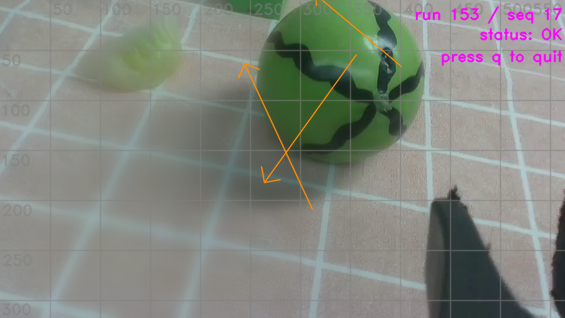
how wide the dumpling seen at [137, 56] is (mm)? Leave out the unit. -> 31
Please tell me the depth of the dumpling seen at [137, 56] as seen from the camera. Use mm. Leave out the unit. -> 292
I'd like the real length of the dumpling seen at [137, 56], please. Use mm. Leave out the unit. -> 52
